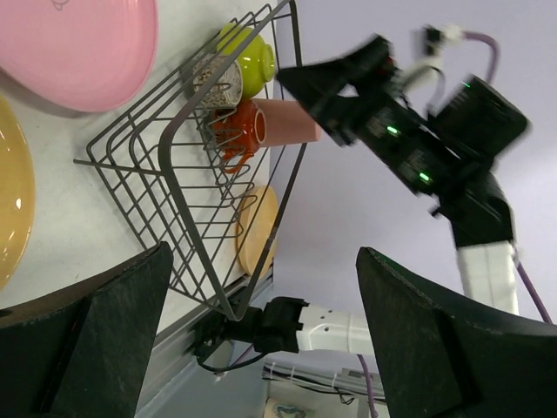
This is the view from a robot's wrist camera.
jaw tip to the cup @ x=240, y=128 distance - 349 mm
jaw tip to the round tan-orange plate @ x=16, y=165 distance - 212 mm
jaw tip to the lime-green bowl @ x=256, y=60 distance - 402 mm
